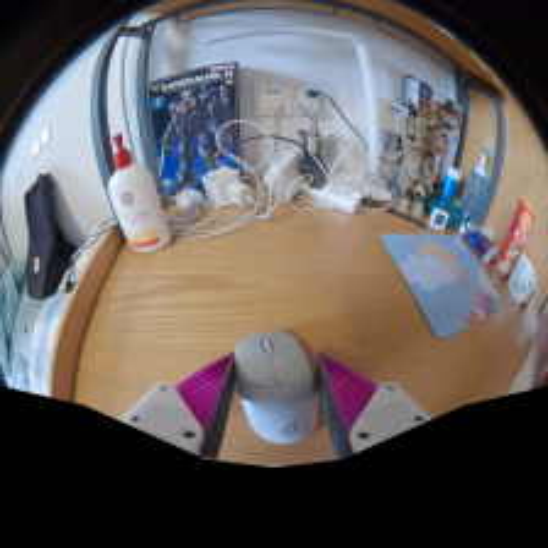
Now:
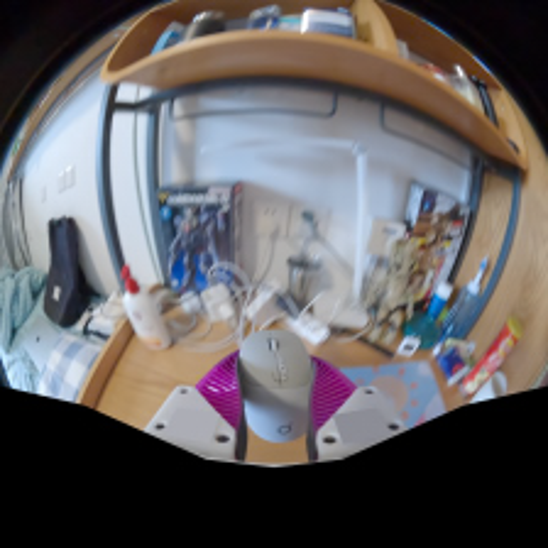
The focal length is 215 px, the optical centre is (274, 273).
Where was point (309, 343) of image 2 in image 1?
[343, 211]
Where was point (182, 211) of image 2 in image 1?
[178, 95]
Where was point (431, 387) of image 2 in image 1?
[473, 260]
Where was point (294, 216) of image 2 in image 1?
[299, 95]
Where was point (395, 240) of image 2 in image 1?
[403, 117]
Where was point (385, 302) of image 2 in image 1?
[405, 175]
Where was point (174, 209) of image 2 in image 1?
[169, 95]
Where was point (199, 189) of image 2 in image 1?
[197, 72]
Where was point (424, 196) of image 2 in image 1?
[421, 86]
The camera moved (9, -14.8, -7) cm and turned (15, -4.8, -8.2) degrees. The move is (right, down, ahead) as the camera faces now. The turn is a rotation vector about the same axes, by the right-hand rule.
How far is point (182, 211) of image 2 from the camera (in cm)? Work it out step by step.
In image 1: (178, 95)
Lens distortion: too large to triangulate
Depth ≈ 43.0 cm
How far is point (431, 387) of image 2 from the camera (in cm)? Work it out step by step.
In image 1: (473, 260)
Lens distortion: too large to triangulate
Depth ≈ 32.3 cm
